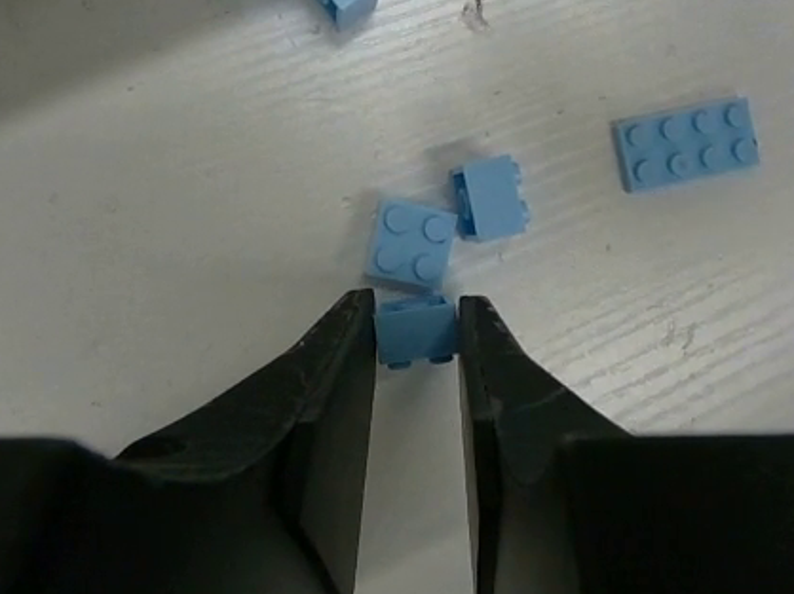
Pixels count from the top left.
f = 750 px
| the small light blue plastic brick at (679, 145) span across (cm) | 1.6 |
| range to the small light blue plastic brick at (679, 145) (cm) | 16.7 |
